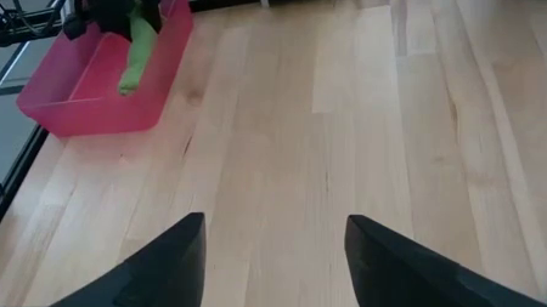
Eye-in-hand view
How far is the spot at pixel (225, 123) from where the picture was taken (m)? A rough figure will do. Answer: 0.49m
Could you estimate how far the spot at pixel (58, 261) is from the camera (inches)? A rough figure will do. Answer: 16in
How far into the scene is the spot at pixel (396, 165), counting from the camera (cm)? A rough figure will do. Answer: 40cm
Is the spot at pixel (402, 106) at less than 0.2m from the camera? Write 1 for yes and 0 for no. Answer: 0
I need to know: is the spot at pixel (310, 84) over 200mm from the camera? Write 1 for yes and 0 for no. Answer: 1
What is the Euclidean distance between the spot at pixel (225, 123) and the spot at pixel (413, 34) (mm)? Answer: 260mm
